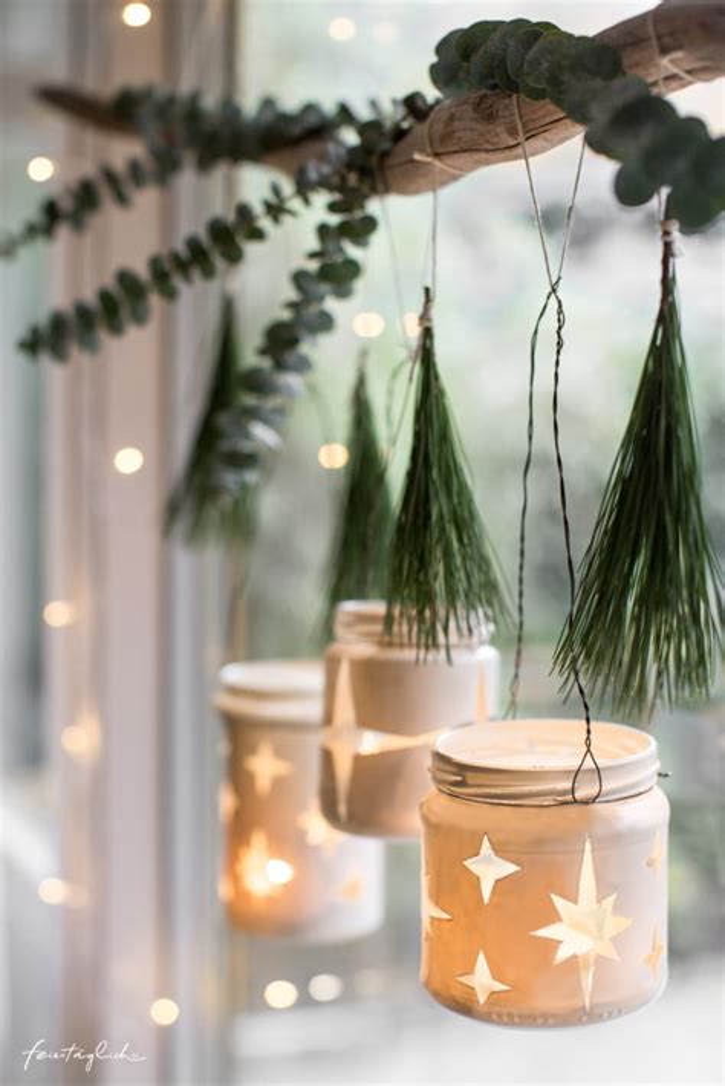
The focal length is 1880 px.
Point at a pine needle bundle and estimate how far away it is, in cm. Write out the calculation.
Position in the image: (650, 545)
Edges: (637, 710), (669, 228)
Size in the image = sqrt((669 - 637)**2 + (710 - 228)**2) = 483 px
Actual size ~ 14.8 cm
Distance from the camera = focal length * actual size / size in the image = 1880 * 14.8 / 483 = 57.6 cm
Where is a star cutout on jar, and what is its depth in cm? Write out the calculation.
Position in the image: (585, 926)
Edges: (586, 1008), (588, 835)
Size in the image = sqrt((588 - 586)**2 + (1008 - 835)**2) = 173 px
Actual size ~ 5.5 cm
Distance from the camera = focal length * actual size / size in the image = 1880 * 5.5 / 173 = 59.8 cm
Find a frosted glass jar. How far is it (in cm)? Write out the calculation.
Position in the image: (543, 874)
Edges: (543, 721), (546, 1024)
Size in the image = sqrt((546 - 543)**2 + (1024 - 721)**2) = 303 px
Actual size ~ 9.7 cm
Distance from the camera = focal length * actual size / size in the image = 1880 * 9.7 / 303 = 60.2 cm
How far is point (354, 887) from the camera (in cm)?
83.7
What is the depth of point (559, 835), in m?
0.589
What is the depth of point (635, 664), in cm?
58.0
